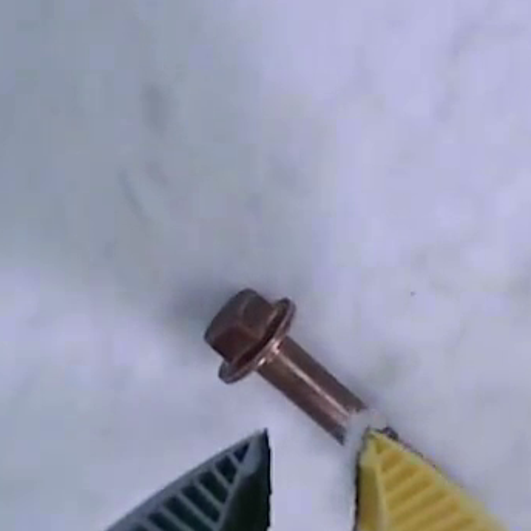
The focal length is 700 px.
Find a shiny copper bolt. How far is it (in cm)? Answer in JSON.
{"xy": [283, 363], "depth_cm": 13.4}
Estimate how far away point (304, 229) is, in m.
0.133
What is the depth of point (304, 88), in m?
0.124
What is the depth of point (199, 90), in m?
0.123
